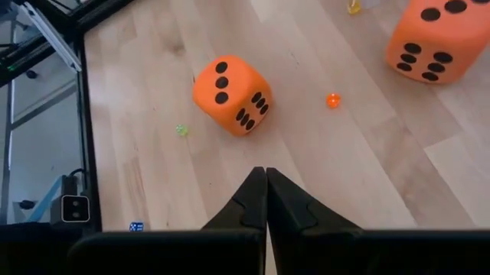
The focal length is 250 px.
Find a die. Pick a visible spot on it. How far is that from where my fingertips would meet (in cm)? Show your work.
Where the fingertips would meet: at (268, 178), depth: about 10.9 cm
Die: at (232, 95), depth: about 29.1 cm
Forward = object depth - fingertip depth = 29.1 - 10.9 = 18.2 cm
Right of the fingertips: about -2.4 cm
Down from the fingertips: about -6.7 cm
Distance = sqrt(forward^2 + right^2 + down^2) = sqrt(18.2^2 + (-2.4)^2 + (-6.7)^2) = 19.5 cm
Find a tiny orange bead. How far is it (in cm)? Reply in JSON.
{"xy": [332, 98], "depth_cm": 32.6}
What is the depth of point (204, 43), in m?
0.445
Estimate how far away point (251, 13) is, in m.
0.429
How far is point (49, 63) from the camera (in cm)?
59.3
